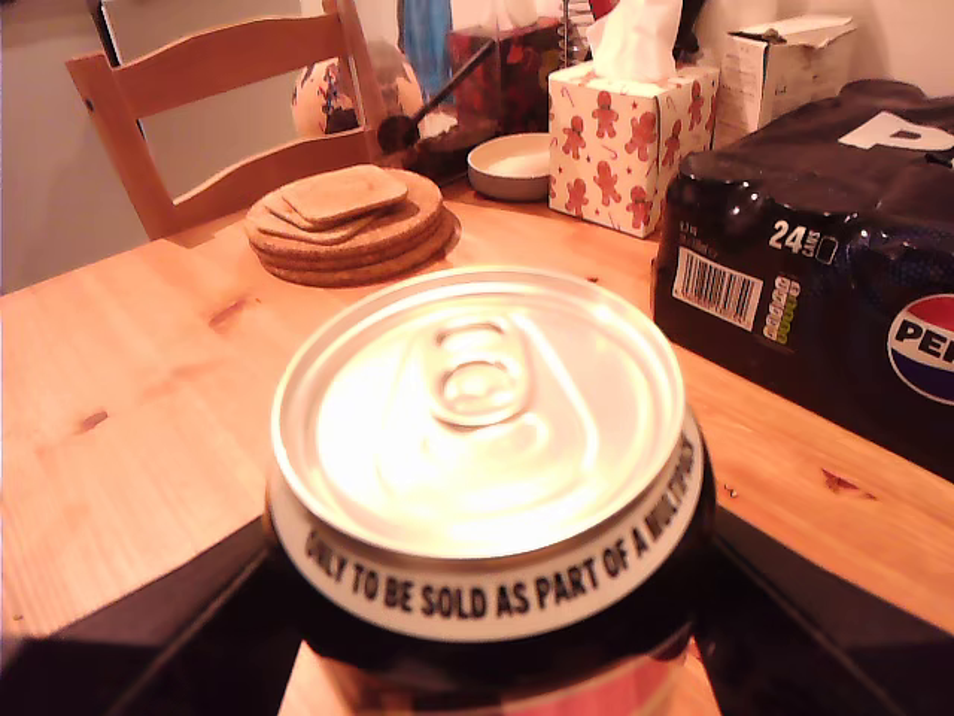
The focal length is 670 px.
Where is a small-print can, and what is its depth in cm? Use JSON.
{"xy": [492, 492], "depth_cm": 7.4}
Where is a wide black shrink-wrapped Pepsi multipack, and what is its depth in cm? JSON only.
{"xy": [807, 260], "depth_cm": 36.7}
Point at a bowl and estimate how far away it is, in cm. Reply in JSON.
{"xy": [509, 167], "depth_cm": 71.4}
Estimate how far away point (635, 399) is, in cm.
8.3
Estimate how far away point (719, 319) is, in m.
0.428
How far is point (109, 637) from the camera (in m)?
0.077
